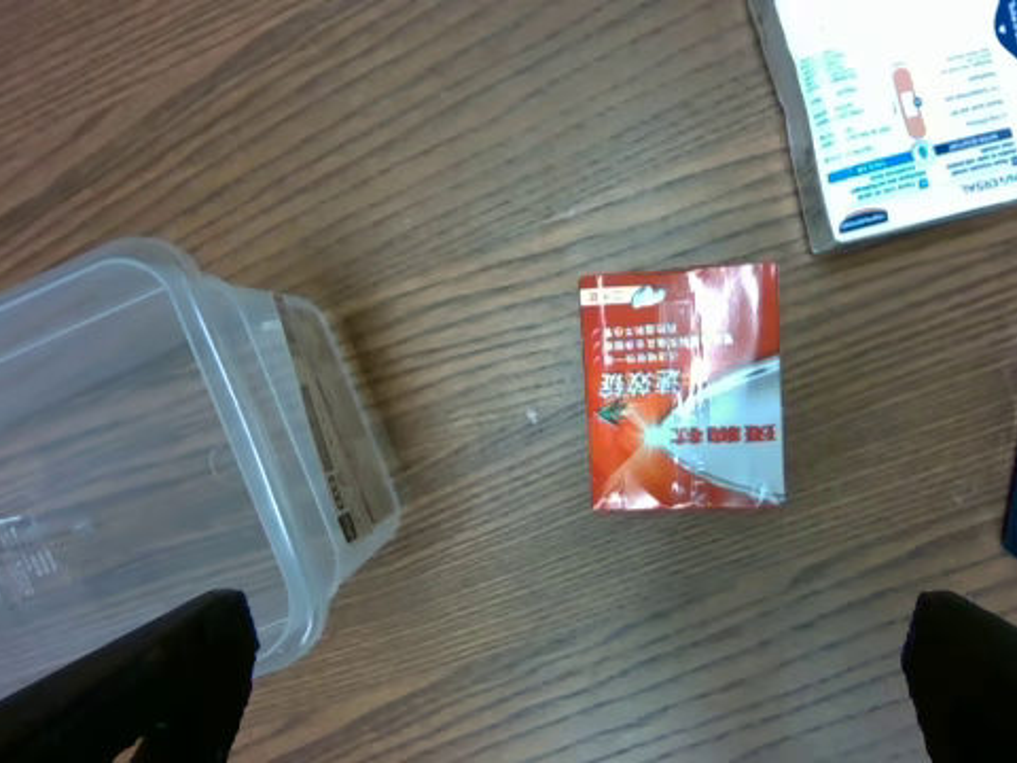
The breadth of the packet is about 6.9 centimetres.
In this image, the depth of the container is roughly 22.0 centimetres.
